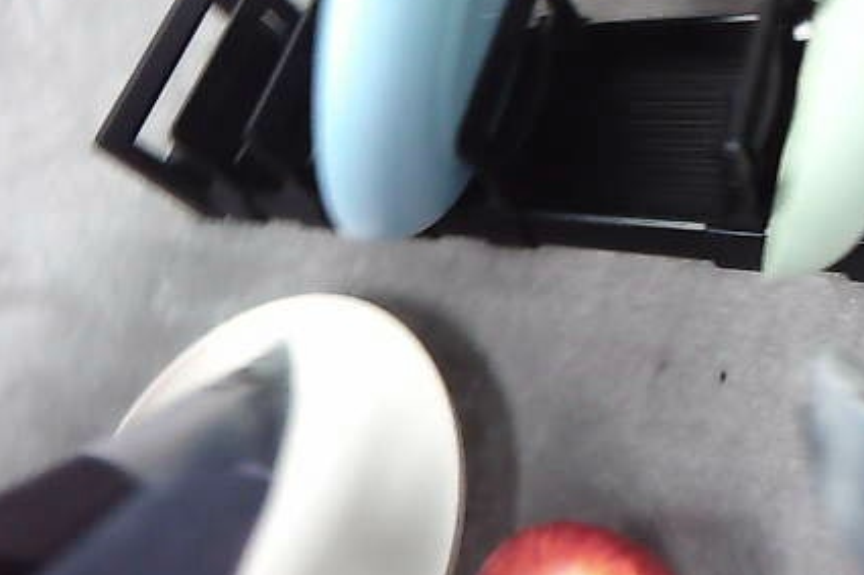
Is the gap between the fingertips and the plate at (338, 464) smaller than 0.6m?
Yep.
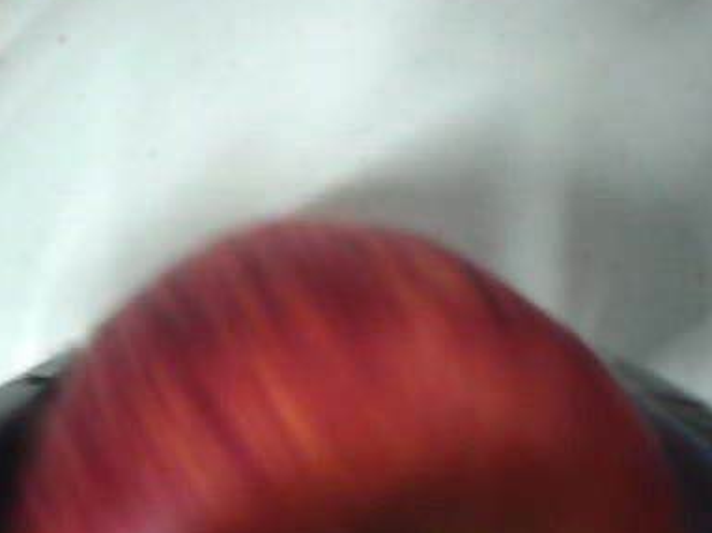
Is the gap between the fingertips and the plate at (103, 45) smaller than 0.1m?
Yep.
